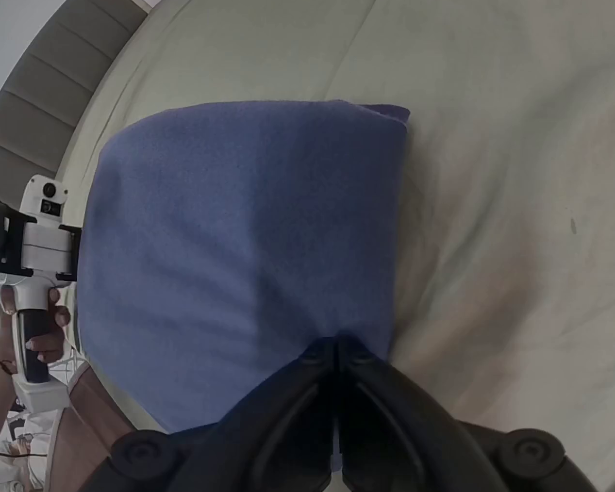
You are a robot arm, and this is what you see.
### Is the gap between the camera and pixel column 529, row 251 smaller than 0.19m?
yes

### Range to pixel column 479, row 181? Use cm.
9.6

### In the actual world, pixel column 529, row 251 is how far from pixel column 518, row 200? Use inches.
0.8

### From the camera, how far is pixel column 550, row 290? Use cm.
7.5

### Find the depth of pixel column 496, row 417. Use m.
0.076

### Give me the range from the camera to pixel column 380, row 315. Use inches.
4.2

